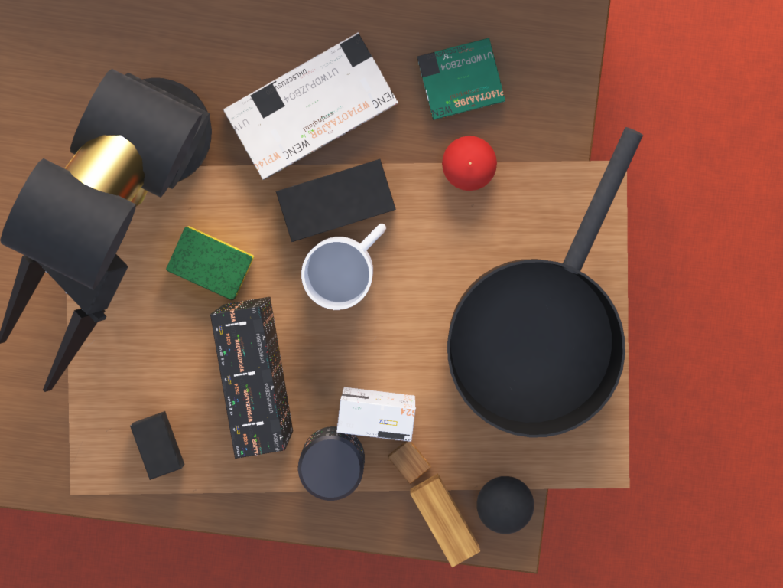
1. For a two-finger grasp, how wide is the can?
The can is roughly 7cm across.
2. Could a parallel gripper set to 10cm close around the ball? (yes/no)
Yes
